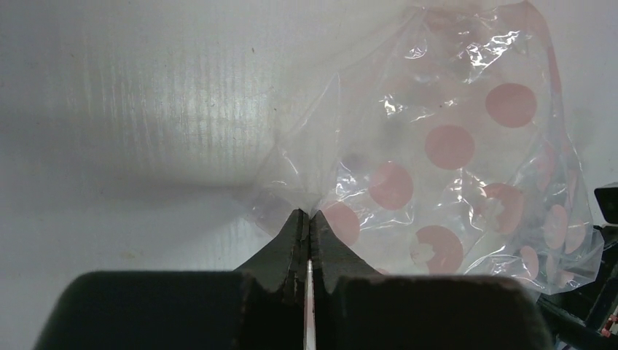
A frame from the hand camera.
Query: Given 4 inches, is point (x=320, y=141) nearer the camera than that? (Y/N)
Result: N
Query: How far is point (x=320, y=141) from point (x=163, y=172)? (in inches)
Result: 3.1 inches
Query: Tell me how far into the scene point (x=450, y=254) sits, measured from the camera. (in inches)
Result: 8.1 inches
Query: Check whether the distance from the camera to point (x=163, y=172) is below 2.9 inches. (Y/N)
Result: N
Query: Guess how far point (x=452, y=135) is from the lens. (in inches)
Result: 7.8 inches
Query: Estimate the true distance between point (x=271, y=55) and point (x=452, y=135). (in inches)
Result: 4.8 inches
